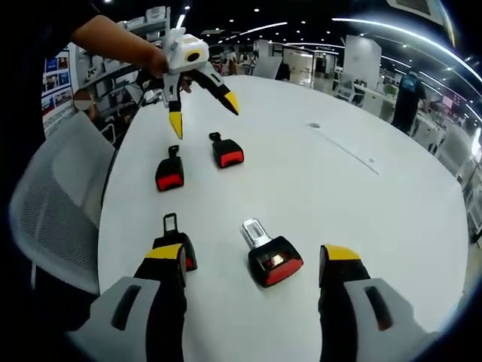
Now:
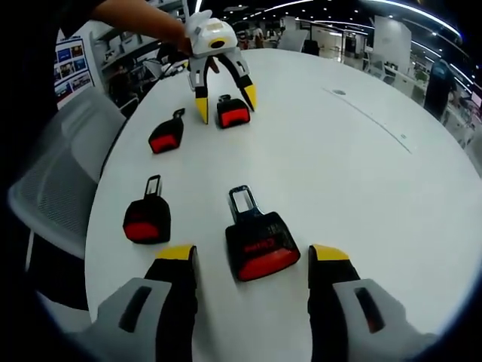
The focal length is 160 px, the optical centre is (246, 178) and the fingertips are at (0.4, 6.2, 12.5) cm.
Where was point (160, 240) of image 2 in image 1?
[190, 269]
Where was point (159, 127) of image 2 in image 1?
[161, 165]
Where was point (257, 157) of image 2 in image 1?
[257, 194]
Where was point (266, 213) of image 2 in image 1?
[274, 237]
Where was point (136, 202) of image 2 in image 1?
[162, 239]
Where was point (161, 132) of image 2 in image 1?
[165, 170]
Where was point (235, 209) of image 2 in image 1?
[249, 238]
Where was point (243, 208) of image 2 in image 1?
[256, 236]
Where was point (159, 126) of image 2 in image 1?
[160, 164]
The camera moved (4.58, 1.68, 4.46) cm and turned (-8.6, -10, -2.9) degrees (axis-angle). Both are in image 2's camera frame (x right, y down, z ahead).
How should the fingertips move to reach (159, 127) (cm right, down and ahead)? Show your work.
Match in image 1: (161, 165)
Lens distortion: too large to triangulate
Depth ≈ 24.0 cm
Right of the camera ≈ -15.2 cm
Down from the camera ≈ -8.8 cm
Offset = (right, down, depth) - fingertips = (-15.2, -8.8, 24.0) - (0.4, 6.2, 12.5) = (-15.6, -15.0, 11.5) cm
Would the fingertips close on that exact spot? no
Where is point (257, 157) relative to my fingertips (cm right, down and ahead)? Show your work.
Match in image 1: (257, 194)
Lens distortion: small
With the camera's turn undone = (257, 194) rotated by (8.6, 10, 2.9) degrees = (285, 171)
Disparity in x = 285 - 257 = 28 px
Pixels from centre = 285 - 246 = 39 px
Depth = (focal length * move right - pixels from centre * move ahead) / disparity = (160 * 4.58 - 39 * 4.46) / 28 = (732.8 - 173.94) / 28 = 558.86 / 28 = 20.0 cm
Right of the camera = (x - centre x) * depth / focal length = (257 - 246) * 20.0 / 160 = 1.4 cm
Down from the camera = (y - centre y) * depth / focal length = (157 - 178) * 20.0 / 160 = -2.6 cm
Offset = (right, down, depth) - fingertips = (1.4, -2.6, 20.0) - (0.4, 6.2, 12.5) = (1.0, -8.8, 7.5) cm
Would the fingertips close on that exact spot? no
